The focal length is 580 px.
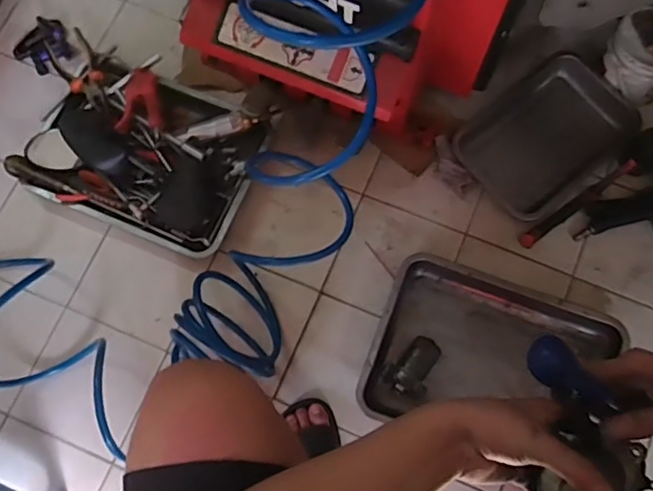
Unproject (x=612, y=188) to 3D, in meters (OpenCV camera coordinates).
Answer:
(0.528, -0.103, 1.075)

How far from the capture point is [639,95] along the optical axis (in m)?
1.09

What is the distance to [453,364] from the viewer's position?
0.97m

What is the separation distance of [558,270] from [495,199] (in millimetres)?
173

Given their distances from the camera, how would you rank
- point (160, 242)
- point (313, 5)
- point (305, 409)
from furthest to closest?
point (160, 242) → point (305, 409) → point (313, 5)

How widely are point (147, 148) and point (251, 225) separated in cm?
24.9

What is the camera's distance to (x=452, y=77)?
1022 millimetres

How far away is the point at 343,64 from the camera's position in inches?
34.34

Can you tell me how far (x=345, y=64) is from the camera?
0.87 meters

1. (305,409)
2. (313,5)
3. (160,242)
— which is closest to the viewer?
(313,5)

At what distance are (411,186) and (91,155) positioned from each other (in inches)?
22.55

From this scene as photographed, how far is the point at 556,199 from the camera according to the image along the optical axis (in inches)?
41.44

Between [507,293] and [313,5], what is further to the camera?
[507,293]

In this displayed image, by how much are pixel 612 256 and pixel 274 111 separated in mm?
682

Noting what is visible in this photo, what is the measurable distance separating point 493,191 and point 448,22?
30.7 cm

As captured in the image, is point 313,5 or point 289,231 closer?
point 313,5

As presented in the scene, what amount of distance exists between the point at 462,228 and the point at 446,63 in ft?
0.95

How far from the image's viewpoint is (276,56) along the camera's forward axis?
0.89 m

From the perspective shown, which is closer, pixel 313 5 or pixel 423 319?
pixel 313 5

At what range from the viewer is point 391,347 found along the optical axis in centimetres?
101.6

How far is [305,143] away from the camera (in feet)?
3.57

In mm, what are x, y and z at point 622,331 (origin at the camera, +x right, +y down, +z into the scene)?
(495, 146, 957)

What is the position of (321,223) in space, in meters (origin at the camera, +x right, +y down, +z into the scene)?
(-0.009, -0.038, 1.097)
